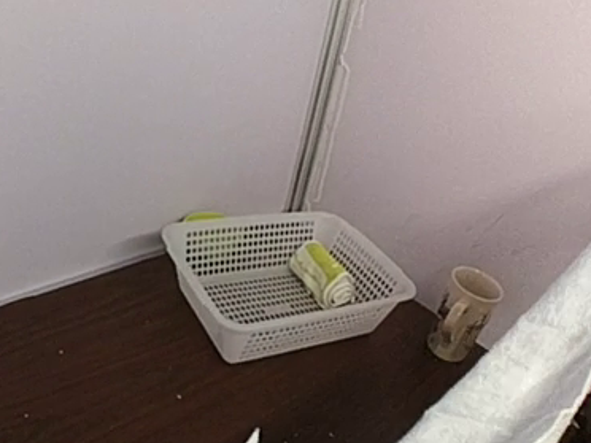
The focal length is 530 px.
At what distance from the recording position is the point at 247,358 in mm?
731

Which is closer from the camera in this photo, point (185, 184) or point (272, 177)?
point (185, 184)

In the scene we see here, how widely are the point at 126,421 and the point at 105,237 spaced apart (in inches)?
14.13

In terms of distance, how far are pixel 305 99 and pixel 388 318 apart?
0.48 metres

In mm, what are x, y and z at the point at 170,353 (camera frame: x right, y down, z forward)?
(-176, 186, 725)

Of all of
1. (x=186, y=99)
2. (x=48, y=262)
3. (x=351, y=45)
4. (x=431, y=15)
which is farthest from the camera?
(x=351, y=45)

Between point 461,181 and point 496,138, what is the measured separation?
0.356 feet

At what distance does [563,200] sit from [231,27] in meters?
0.63

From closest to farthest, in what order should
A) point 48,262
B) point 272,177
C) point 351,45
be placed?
point 48,262, point 351,45, point 272,177

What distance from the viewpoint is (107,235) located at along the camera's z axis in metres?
0.86

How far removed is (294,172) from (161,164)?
0.37 metres

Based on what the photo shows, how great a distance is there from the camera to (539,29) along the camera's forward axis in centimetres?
80.2

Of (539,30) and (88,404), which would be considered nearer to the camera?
(88,404)

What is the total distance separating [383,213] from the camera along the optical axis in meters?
1.09

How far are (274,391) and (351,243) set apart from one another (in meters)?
0.33

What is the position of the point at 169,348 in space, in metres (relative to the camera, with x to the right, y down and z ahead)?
(-0.179, 0.181, 0.732)

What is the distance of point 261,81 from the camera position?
38.63 inches

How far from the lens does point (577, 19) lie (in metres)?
0.75

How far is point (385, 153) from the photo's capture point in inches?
41.79

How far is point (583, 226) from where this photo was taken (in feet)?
2.70

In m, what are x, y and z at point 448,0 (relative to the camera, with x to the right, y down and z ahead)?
(0.283, -0.400, 0.894)

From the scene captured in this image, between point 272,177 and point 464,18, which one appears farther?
point 272,177

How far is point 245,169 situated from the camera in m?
1.05
